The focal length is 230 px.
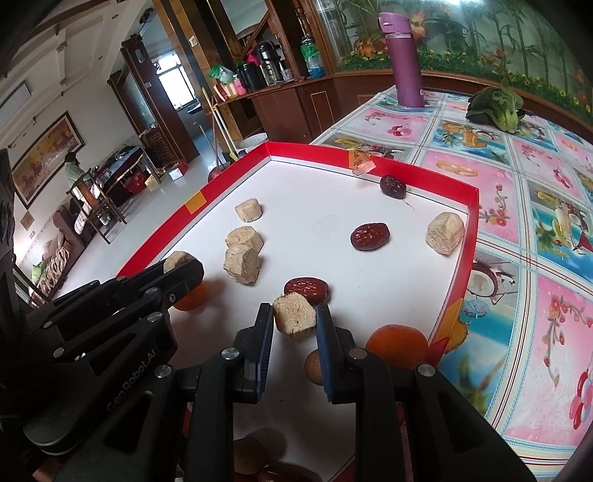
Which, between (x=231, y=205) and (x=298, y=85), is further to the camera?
(x=298, y=85)

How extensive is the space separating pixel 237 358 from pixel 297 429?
0.222ft

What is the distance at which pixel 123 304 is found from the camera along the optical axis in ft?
0.358

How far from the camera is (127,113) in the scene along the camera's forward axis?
2967 mm

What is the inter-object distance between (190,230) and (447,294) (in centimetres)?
25.6

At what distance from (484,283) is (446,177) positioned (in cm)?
9.5

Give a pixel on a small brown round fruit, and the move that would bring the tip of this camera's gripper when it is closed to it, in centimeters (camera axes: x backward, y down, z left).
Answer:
(312, 367), offset (2.4, 2.3, -0.8)

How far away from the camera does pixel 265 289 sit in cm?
16.4

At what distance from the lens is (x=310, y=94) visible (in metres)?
1.167

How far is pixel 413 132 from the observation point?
0.936 ft

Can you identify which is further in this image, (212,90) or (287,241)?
(212,90)

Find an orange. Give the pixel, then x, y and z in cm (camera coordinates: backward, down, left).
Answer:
(397,343), at (-9.3, 4.3, -4.8)

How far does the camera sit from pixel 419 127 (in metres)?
0.290

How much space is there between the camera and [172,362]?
0.466 ft

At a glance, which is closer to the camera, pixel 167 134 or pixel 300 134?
pixel 300 134

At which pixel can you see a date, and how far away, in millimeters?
[308, 288], 137 millimeters

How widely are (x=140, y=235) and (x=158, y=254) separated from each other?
2350 millimetres

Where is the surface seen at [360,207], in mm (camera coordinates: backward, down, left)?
(-195, -38, -60)

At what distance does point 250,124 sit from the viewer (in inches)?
73.15

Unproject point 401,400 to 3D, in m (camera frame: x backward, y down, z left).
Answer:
(-0.061, 0.053, -0.038)
